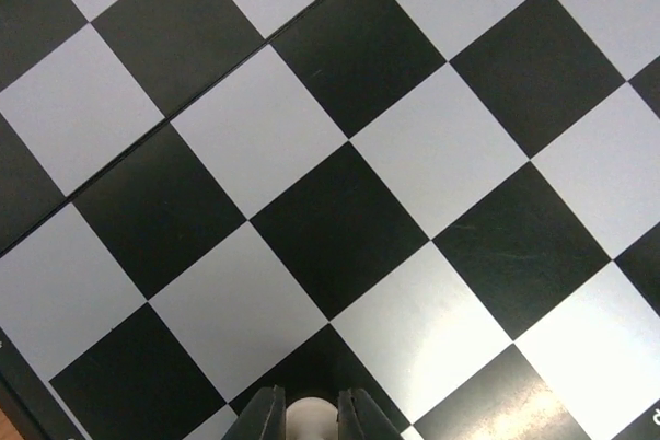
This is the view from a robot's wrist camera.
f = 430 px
1. Before grasping the white pawn at (311, 417), what lateral and vertical alignment move is needed, in centimeters? Answer in JSON. Count right and up as positive.
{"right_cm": 0.0, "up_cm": -0.1}
2. The gripper must shift which way to line up with the board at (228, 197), left or right? Answer in JSON.
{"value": "left"}
3. how far in front of the tool tip is the board, along the approach
Report lengths in centimeters. Answer in JSON.
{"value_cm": 3.0}
4. Camera distance of the white pawn at (311, 417), in centimeters? Answer in JSON.
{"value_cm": 9.6}
